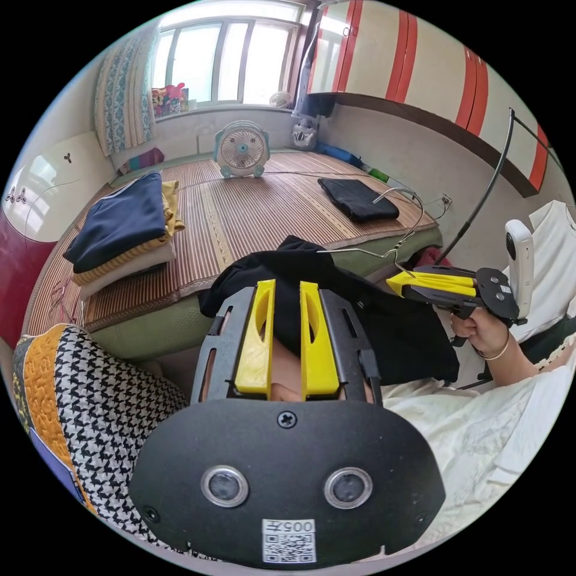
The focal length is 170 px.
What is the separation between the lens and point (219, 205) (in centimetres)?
60.1

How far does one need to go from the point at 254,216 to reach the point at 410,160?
59.73 inches

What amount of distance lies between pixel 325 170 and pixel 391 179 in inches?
28.70

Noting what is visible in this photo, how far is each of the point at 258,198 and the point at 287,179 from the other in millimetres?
323

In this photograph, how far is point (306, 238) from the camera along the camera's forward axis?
541 millimetres

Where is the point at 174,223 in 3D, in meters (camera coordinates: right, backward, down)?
(-0.309, -0.372, -0.183)

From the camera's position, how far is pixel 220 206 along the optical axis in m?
0.597

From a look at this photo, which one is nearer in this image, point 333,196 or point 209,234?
point 209,234

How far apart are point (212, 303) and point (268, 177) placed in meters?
0.861

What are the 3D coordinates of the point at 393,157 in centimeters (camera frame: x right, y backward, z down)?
(96.5, -108.1, -123.5)

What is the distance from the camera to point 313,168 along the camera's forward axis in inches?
41.67

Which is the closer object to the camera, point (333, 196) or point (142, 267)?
point (142, 267)

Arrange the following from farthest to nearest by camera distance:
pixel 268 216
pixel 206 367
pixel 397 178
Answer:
pixel 397 178, pixel 268 216, pixel 206 367

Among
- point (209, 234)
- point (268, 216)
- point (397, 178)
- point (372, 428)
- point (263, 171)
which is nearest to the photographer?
point (372, 428)

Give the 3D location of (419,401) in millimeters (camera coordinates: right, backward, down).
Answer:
(204, -183, 172)

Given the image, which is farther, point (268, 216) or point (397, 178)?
point (397, 178)

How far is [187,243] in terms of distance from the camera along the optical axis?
45.0 centimetres

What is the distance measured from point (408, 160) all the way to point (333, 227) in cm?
132.0

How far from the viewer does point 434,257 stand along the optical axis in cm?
106.4

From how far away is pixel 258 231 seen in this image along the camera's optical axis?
1.743 feet

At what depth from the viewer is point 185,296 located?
371 mm

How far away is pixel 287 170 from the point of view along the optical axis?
3.126ft

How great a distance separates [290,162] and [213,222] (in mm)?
1022
